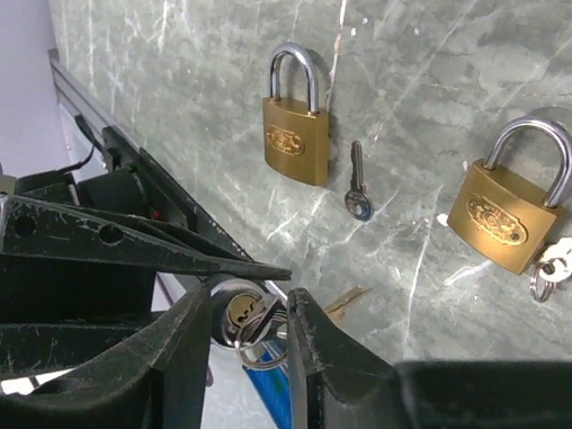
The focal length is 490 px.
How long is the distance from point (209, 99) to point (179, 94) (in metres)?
0.049

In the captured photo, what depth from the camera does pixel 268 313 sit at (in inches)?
6.58

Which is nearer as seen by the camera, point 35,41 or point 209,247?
point 209,247

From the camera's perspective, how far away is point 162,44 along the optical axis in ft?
1.287

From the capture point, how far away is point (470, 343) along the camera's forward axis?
235 mm

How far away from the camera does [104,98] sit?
550 mm

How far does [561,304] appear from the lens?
0.192m

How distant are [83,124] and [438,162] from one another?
52.5 centimetres

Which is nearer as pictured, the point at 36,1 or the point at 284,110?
the point at 284,110

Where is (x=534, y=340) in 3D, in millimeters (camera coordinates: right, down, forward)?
(105, 53, 206)

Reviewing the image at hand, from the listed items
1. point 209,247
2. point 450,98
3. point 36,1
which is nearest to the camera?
point 450,98

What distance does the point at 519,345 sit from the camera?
21.2 centimetres

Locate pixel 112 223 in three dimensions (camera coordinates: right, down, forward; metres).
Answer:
(-0.071, 0.004, 0.197)

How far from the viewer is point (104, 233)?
7.74 inches

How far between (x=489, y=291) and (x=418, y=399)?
0.202m

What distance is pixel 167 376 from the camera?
0.079 metres

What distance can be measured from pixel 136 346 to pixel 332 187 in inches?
7.83

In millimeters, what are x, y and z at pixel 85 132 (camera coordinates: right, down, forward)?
(-255, -104, 615)

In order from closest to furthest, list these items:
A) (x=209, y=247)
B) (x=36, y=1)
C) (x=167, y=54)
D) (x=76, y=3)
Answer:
(x=209, y=247) < (x=167, y=54) < (x=76, y=3) < (x=36, y=1)

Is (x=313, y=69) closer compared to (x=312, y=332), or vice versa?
(x=312, y=332)

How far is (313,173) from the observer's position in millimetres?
270

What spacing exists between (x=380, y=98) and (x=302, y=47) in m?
0.050

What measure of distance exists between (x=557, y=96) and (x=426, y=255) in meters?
0.095
